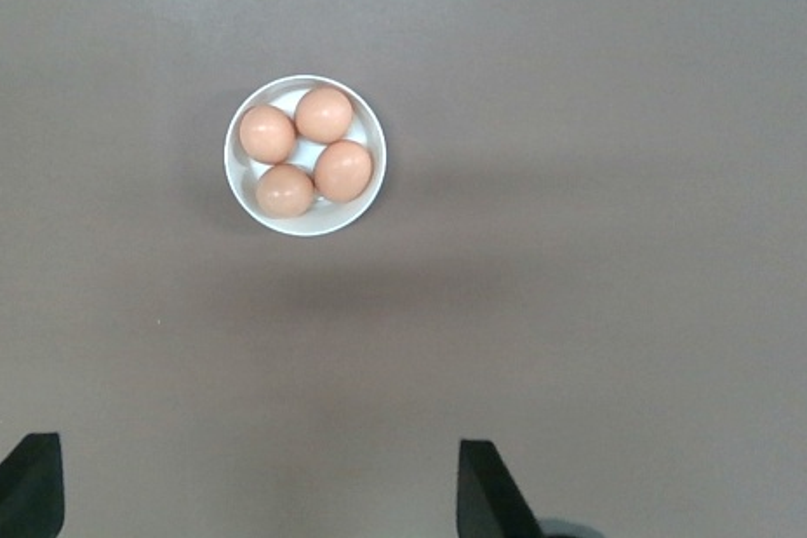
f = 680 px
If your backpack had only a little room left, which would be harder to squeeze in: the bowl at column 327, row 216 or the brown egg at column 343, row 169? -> the bowl
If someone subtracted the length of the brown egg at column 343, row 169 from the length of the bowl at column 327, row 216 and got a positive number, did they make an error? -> no
